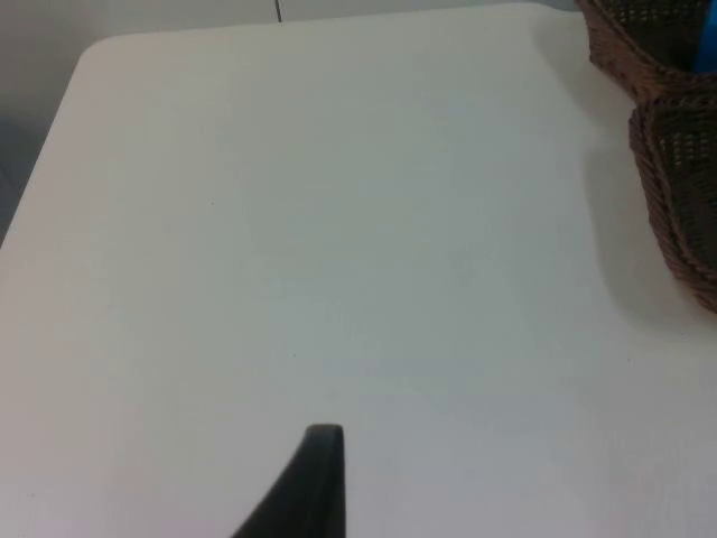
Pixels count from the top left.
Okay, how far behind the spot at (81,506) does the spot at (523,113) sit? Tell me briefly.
It's 20.4 cm deeper.
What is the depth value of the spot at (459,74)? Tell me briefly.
It's 66.6 cm away.
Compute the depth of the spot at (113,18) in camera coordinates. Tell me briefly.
73.9 cm, roughly.
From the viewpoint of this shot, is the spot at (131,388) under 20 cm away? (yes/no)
no
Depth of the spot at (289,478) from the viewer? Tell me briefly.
About 9.8 cm from the camera.
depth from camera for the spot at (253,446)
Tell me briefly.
Estimated at 43.4 cm.
